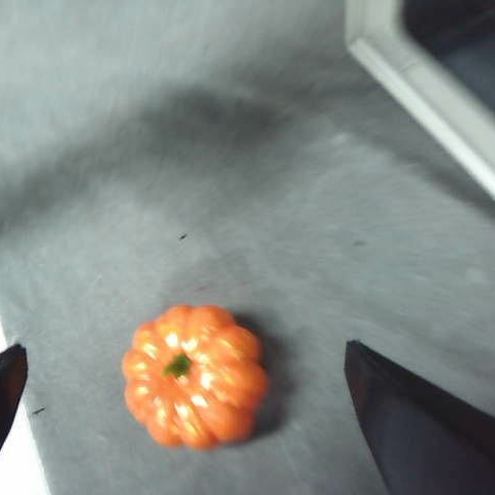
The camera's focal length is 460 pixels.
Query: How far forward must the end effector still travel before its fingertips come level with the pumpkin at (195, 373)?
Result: 4.4 inches
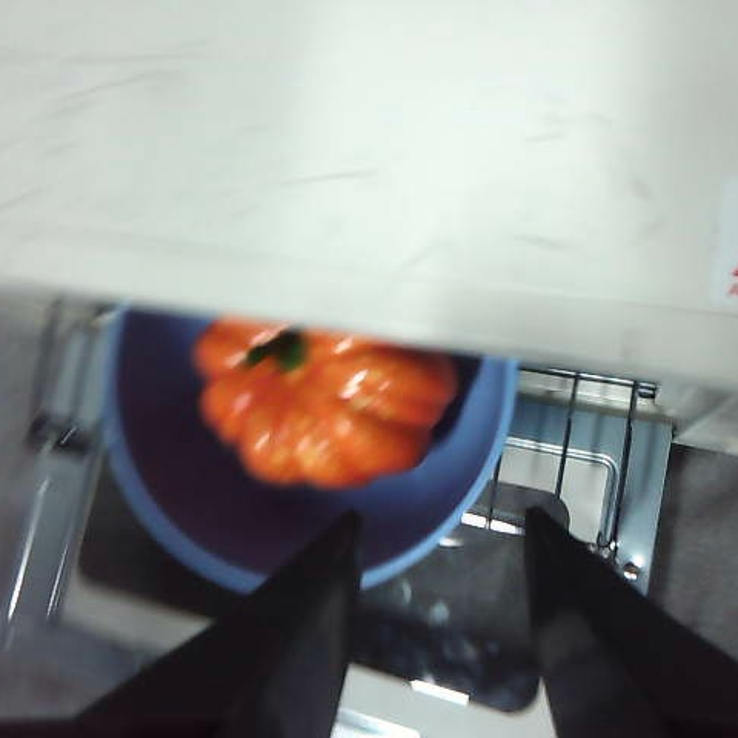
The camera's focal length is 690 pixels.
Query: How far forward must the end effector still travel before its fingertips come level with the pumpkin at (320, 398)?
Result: 3.2 inches
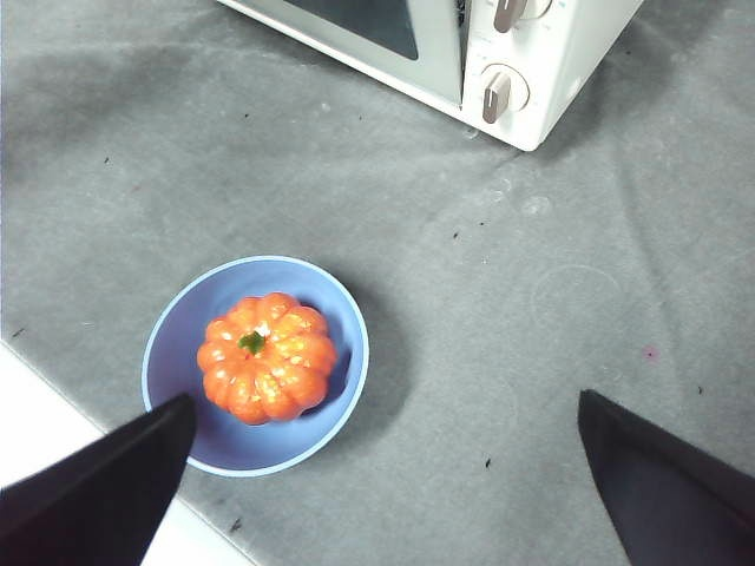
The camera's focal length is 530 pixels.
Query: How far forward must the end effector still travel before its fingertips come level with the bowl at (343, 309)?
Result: 8.3 inches
